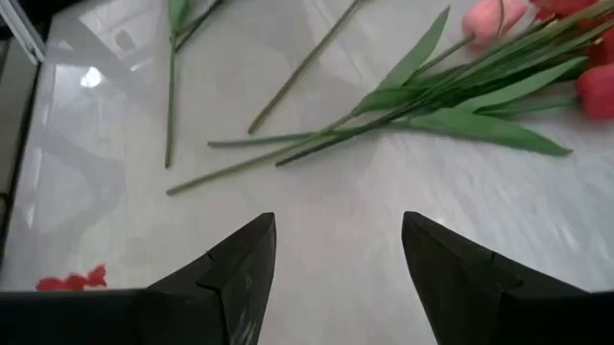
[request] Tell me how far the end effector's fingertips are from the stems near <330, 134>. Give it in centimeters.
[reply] 16.1 cm
